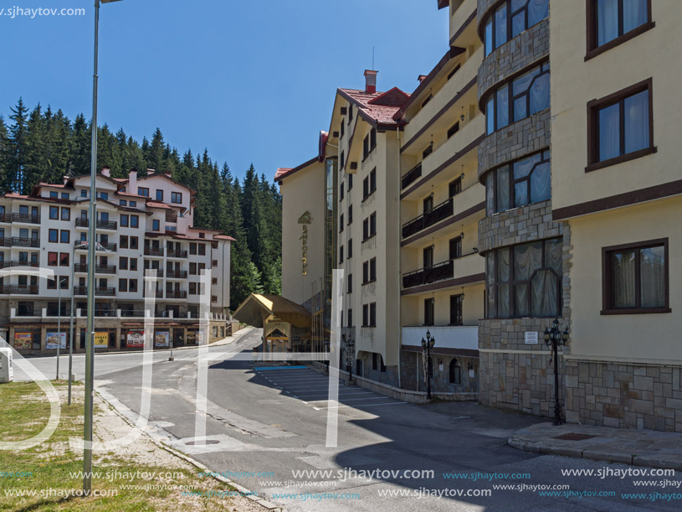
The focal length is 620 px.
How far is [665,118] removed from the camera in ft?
48.2

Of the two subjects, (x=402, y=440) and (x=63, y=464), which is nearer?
(x=63, y=464)

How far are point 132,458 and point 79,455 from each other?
1.20m

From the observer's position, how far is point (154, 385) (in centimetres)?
3437

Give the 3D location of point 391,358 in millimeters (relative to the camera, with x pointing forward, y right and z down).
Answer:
(34072, 2756, 5593)

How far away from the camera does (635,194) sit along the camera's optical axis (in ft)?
49.9

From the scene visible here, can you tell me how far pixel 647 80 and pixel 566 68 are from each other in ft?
9.50

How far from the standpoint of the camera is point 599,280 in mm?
16382

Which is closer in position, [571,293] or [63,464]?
[63,464]

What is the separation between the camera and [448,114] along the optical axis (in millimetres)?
29256

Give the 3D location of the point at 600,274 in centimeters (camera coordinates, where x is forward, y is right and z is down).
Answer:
(1635, 684, 48)

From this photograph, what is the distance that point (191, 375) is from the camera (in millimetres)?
40268

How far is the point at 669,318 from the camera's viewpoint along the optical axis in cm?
1455

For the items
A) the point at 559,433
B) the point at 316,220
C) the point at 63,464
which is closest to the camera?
the point at 63,464

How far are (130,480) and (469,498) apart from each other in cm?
580

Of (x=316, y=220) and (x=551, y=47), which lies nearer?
(x=551, y=47)

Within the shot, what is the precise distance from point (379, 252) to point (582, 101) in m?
20.0

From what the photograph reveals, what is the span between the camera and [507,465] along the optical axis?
12.2 metres

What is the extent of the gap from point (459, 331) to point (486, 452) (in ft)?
41.3

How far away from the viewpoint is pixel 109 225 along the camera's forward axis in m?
79.4

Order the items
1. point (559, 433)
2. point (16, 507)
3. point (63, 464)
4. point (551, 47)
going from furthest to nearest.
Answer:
point (551, 47), point (559, 433), point (63, 464), point (16, 507)

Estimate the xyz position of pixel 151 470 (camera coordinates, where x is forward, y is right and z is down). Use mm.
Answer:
(11890, -3619, 4083)

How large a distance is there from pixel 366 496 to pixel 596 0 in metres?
14.5
